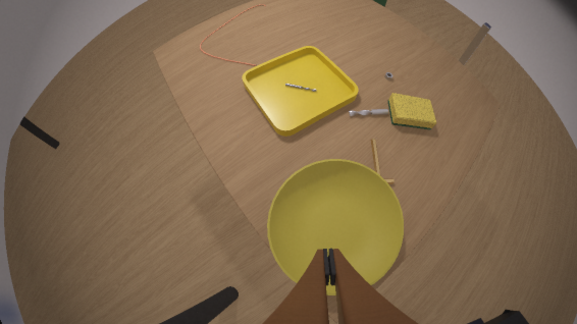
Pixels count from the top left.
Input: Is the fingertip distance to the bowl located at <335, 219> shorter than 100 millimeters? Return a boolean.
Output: False
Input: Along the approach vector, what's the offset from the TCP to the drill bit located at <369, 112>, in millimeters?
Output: 289 millimeters.
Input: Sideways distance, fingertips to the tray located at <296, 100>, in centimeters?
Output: 3.8 centimeters to the left.
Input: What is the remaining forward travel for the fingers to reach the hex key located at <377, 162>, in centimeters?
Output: 23.0 centimeters.
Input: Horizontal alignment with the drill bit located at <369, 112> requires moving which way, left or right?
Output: Right.
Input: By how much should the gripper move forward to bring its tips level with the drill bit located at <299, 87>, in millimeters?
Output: 314 millimeters.
